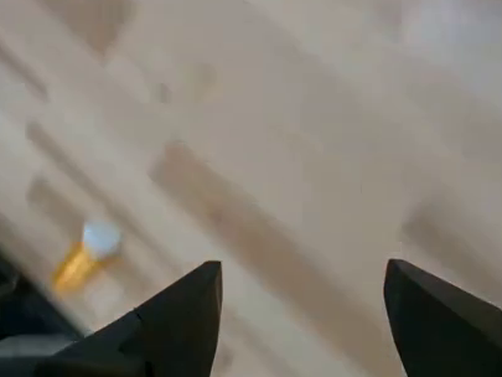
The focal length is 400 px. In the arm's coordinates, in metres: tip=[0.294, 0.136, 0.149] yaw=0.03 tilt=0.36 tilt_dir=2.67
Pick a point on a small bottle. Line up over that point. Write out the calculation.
Small bottle: at (93, 251)
Spot straight below the gripper: (360, 195)
Error right in the picture ≈ -0.191 m
Error up in the picture ≈ -0.049 m
Picture right, in the arm's axes = (cos(yaw), sin(yaw)) = (cos(0.03), sin(0.03)) = (1.000, 0.030)
Picture up, in the arm's axes = (-sin(yaw), cos(yaw)) = (-0.030, 1.000)
Move = error right * picture right + error up * picture up = -0.191 * (1.000, 0.030) + (-0.049) * (-0.030, 1.000) = (-0.190, -0.055) m
Goal = tip + move = (0.294, 0.136) + (-0.190, -0.055) = (0.104, 0.081) m
Distance to move = sqrt((-0.190)^2 + (-0.055)^2) = 0.198 m
Lined up before moving (within 0.02 m)? 0.198 >= 0.02, so no
